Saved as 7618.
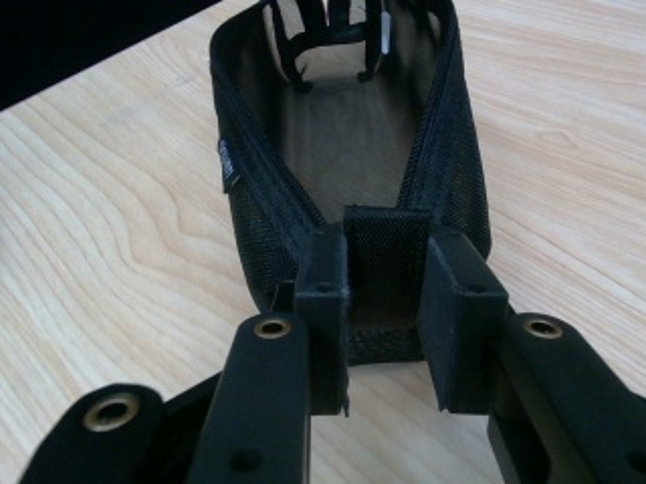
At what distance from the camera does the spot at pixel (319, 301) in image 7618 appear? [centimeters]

7

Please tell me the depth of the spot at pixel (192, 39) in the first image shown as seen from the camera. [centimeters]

35

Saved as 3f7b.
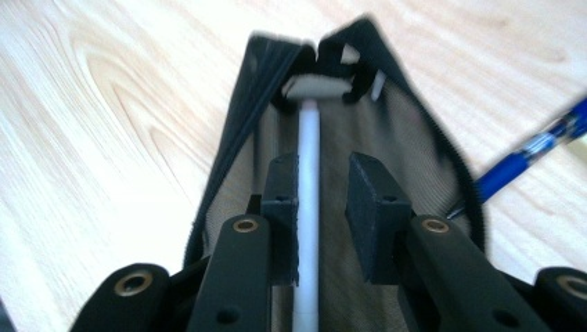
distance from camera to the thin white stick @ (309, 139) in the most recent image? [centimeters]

18

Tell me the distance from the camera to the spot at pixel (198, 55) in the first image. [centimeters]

33

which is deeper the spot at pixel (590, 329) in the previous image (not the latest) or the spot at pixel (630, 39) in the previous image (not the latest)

spot at pixel (630, 39) in the previous image (not the latest)

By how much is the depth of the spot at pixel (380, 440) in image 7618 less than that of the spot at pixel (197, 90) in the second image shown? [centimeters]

6

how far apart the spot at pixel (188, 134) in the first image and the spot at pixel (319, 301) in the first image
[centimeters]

22

